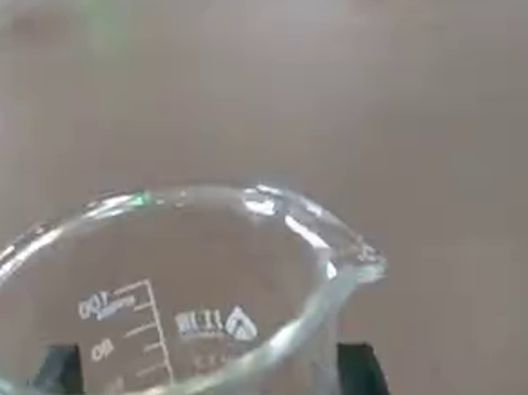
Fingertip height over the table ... 2.4 centimetres.
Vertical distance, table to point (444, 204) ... 0.0 centimetres.
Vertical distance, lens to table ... 13.2 centimetres.
